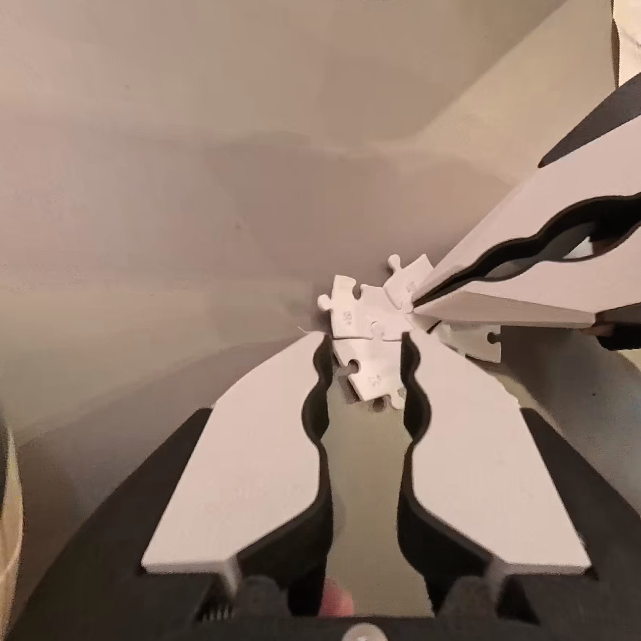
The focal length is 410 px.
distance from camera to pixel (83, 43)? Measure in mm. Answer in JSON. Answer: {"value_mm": 142}
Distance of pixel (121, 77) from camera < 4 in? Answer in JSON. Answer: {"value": false}
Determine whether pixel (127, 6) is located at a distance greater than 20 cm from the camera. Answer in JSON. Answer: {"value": false}
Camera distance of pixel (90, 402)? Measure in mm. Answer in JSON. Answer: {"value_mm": 119}
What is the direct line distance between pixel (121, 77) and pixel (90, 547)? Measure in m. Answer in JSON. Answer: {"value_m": 0.137}
